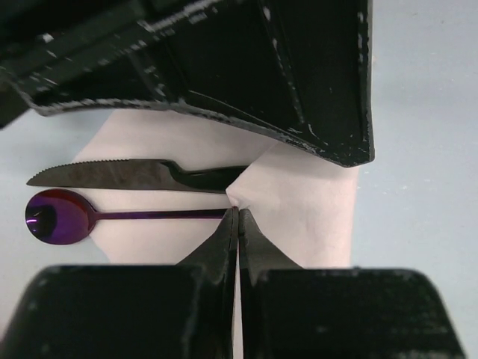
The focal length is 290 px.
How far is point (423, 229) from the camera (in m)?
0.151
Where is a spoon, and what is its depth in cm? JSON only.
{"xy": [60, 217], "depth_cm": 19.5}
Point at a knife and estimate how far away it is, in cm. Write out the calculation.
Position in the image: (146, 175)
Edges: (136, 189), (137, 159)
Size in pixels = √((137 - 136)² + (189 - 159)²) = 30 px
Real size ≈ 1.9 cm
Distance from the camera = focal length × real size / size in pixels = 290 × 1.9 / 30 = 18.4 cm
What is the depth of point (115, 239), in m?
0.197
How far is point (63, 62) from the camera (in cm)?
7.8
